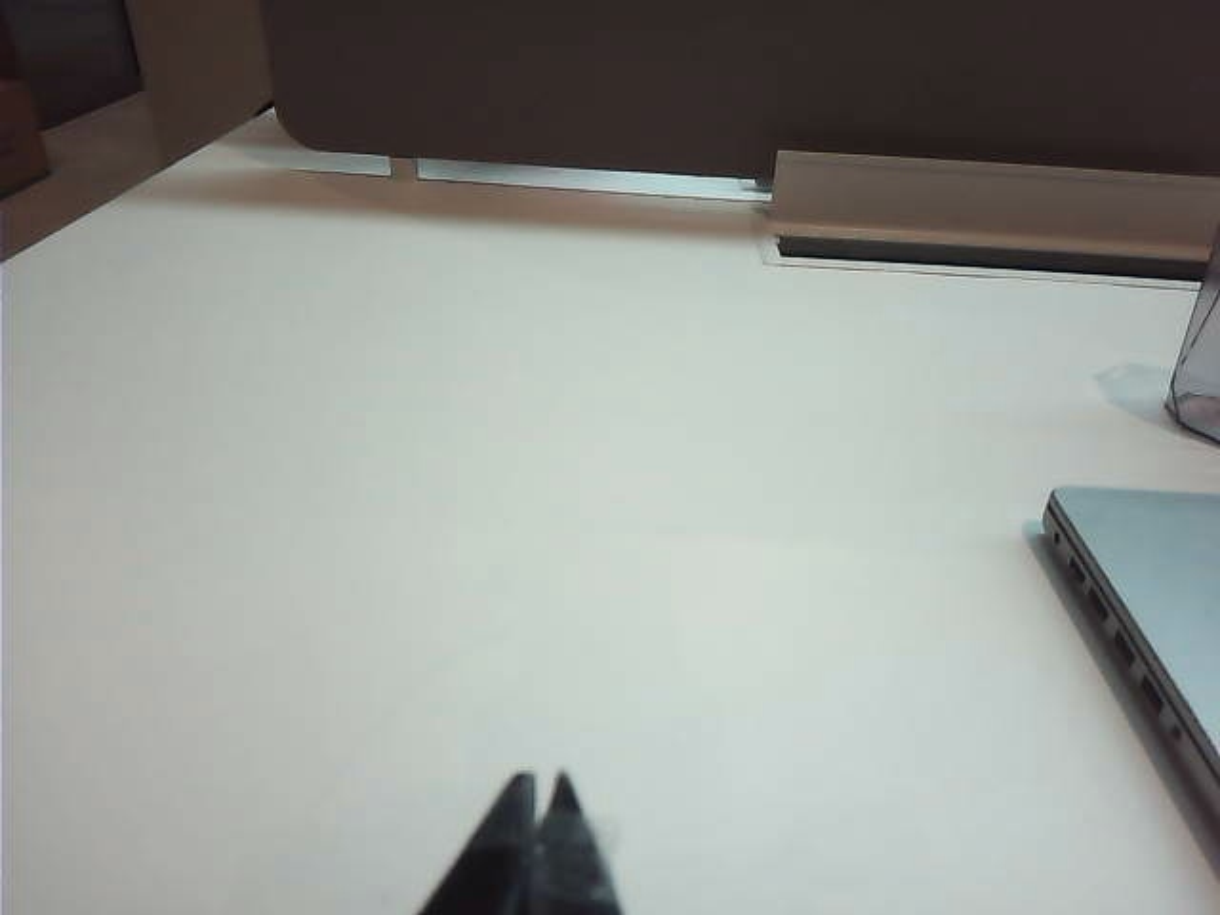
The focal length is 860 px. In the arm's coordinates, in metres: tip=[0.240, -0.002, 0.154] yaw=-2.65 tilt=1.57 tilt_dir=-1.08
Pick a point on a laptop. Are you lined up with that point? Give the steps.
Laptop: pixel (1137, 551)
Going straight down, the gripper lands: below the picture
Gap right in the picture ≈ 0.205 m
Gap up in the picture ≈ 0.208 m
Picture right, in the arm's axes = (cos(yaw), sin(yaw)) = (cos(-2.65), sin(-2.65)) = (-0.882, -0.472)
Picture up, in the arm's axes = (-sin(yaw), cos(yaw)) = (0.472, -0.882)
Move = gap right * picture right + gap up * picture up = 0.205 * (-0.882, -0.472) + 0.208 * (0.472, -0.882) = (-0.083, -0.280) m
Goal = tip + move = (0.240, -0.002) + (-0.083, -0.280) = (0.157, -0.282) m
Length of the move = sqrt((-0.083)^2 + (-0.280)^2) = 0.292 m
Lined up (within 0.02 m)? 0.292 >= 0.02, so no
